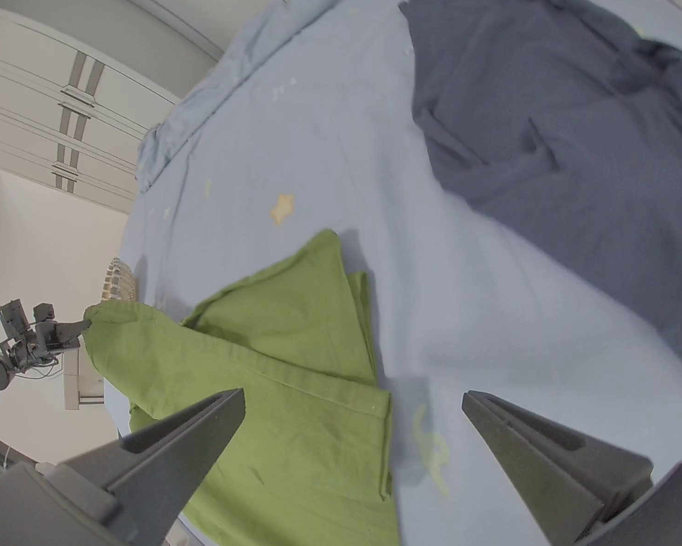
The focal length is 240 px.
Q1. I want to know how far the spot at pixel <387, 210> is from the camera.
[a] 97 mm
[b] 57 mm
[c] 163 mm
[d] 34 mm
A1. c

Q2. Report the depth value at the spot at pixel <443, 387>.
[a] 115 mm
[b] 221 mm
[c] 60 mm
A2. a

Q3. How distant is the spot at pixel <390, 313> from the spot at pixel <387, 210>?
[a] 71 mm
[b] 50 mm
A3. a

